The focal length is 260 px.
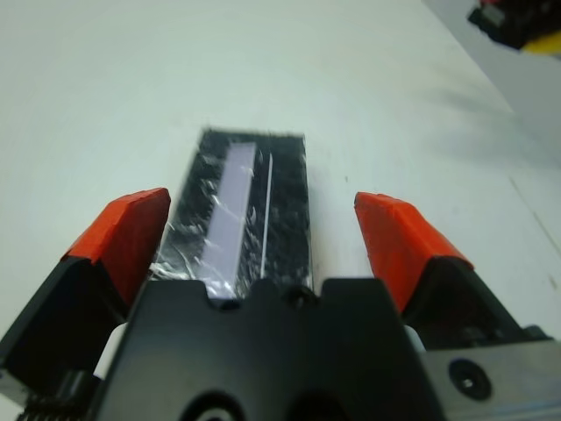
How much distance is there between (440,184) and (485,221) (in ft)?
0.13

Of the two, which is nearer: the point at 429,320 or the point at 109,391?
the point at 109,391

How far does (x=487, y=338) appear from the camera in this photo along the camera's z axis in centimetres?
5.8

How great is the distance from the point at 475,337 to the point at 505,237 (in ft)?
0.53

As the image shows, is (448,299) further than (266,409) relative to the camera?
Yes

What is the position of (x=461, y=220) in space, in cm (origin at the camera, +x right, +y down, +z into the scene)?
(13.7, 0.0, 18.1)

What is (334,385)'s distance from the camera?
42 millimetres

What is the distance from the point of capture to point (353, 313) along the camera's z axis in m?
0.05

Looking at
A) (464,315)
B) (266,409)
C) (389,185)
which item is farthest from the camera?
(389,185)

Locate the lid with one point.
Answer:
[240, 205]

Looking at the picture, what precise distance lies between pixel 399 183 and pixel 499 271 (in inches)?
3.27

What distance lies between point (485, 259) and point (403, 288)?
0.12m

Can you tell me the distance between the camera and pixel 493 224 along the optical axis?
18.1cm

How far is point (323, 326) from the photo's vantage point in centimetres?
5.1

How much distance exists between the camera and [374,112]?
0.26 meters

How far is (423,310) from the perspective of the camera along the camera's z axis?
79mm

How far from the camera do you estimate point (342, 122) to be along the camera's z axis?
0.801 feet

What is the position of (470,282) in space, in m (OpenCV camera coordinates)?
(0.051, 0.015, 0.065)
